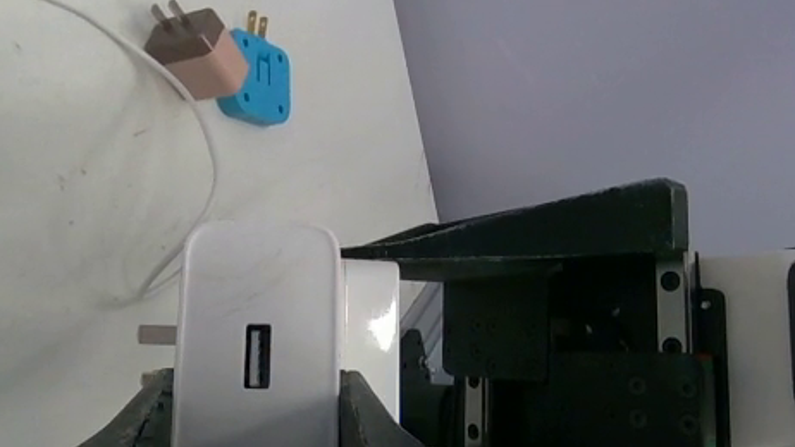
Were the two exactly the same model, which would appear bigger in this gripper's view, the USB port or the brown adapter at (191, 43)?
the USB port
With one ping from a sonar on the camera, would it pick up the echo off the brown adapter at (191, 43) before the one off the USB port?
no
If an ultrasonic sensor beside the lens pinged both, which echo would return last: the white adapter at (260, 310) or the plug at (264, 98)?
the plug
